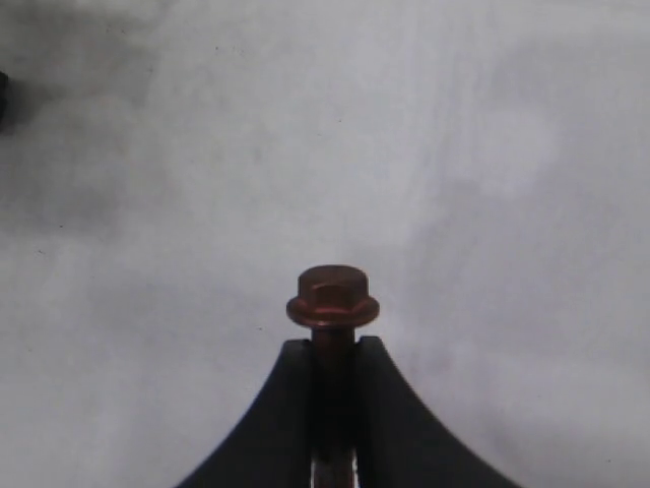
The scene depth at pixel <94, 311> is 9.1 in.
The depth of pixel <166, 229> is 9.2 in.
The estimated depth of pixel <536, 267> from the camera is 8.5 in.
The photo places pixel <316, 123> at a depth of 9.1 in.
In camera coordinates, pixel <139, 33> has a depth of 9.5 in.
